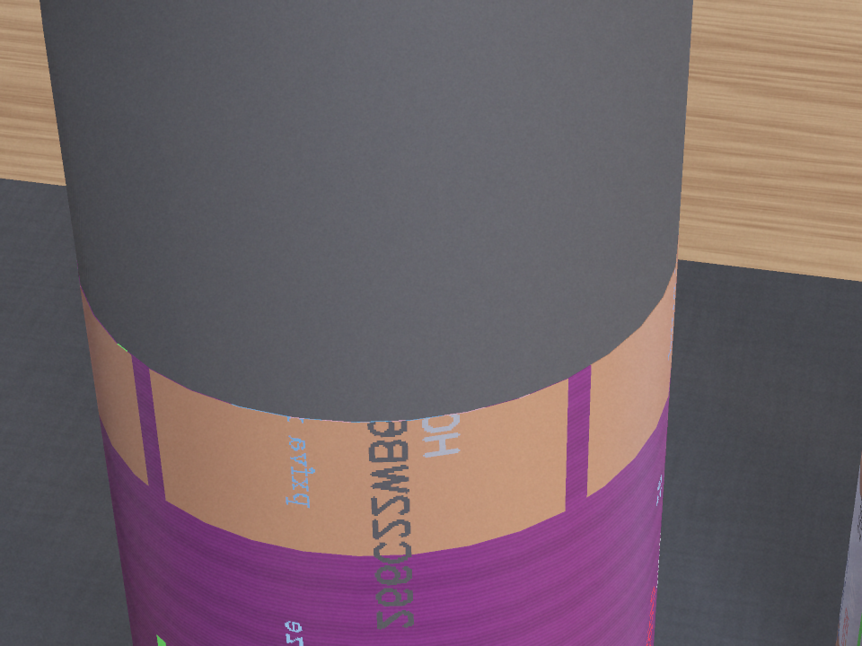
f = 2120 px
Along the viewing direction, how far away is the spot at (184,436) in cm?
25.1 centimetres

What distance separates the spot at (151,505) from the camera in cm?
26.5 centimetres

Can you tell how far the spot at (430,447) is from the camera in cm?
24.3 centimetres

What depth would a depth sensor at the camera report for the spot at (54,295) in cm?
51.5 centimetres

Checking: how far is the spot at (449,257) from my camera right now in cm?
22.7 centimetres

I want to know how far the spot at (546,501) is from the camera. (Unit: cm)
25.5 centimetres

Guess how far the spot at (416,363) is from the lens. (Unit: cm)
23.5 centimetres

